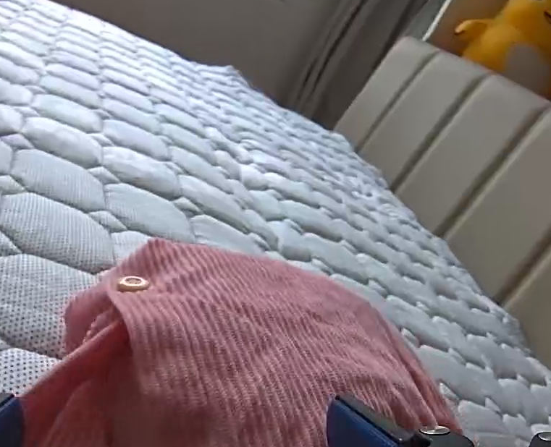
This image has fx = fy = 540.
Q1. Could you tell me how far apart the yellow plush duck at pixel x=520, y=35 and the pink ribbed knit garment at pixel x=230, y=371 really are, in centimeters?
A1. 128.6 cm

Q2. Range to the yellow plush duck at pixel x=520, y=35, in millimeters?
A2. 1166 mm

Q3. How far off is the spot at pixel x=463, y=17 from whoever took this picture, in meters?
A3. 1.272 m

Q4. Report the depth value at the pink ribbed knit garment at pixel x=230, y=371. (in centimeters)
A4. 15.6 cm

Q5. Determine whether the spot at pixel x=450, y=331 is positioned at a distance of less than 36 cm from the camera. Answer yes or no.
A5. no

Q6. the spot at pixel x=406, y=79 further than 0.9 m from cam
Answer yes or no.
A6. yes

